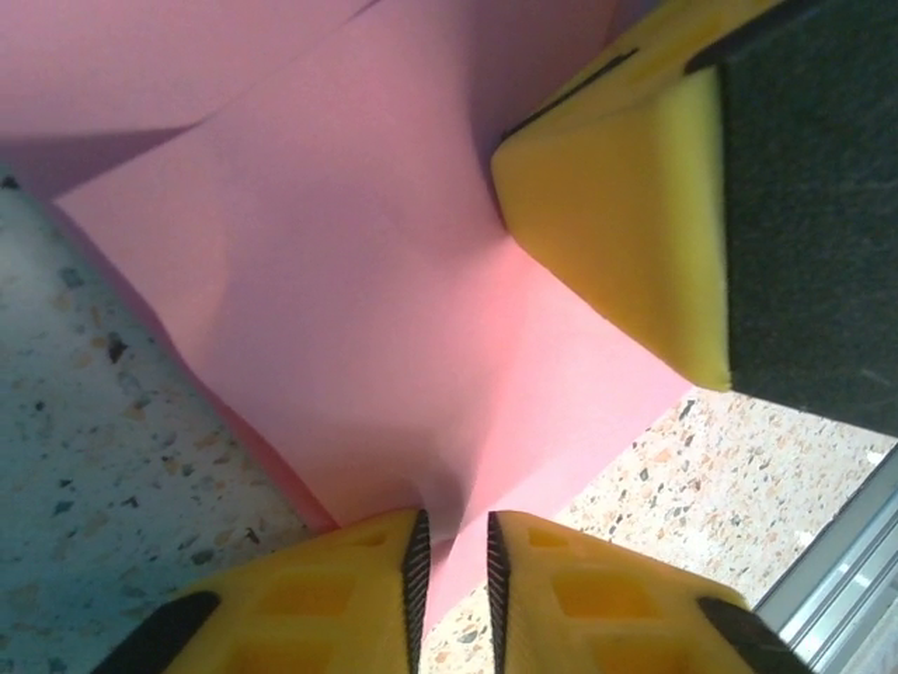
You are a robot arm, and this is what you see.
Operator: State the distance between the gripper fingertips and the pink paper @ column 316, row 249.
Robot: My estimate: 5.4 cm.
